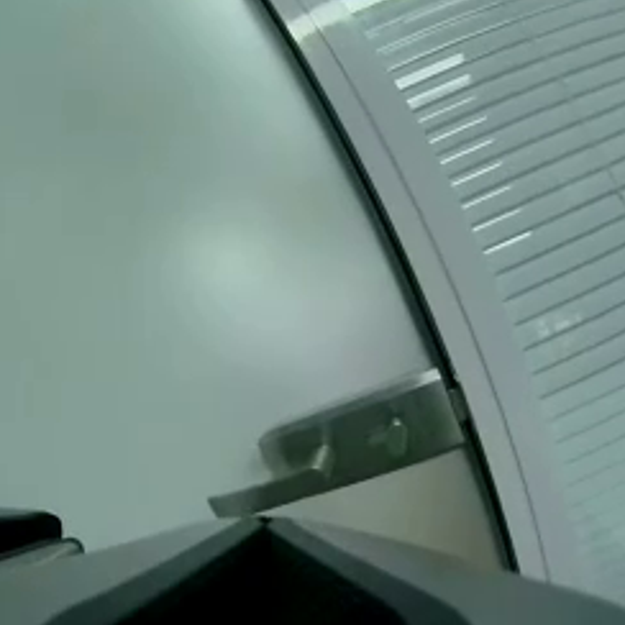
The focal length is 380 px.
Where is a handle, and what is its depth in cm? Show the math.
Position in the image: (354, 444)
Endpoints: (323, 409), (348, 485)
Apparent span = sqrt((348 - 323)**2 + (485 - 409)**2) = 80 px
True span ~ 6.6 cm
Depth = focal length * true span / apparent span = 380 * 6.6 / 80 = 31.4 cm
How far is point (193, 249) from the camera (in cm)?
35.5
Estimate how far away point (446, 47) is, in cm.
26.6
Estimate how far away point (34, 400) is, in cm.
42.3
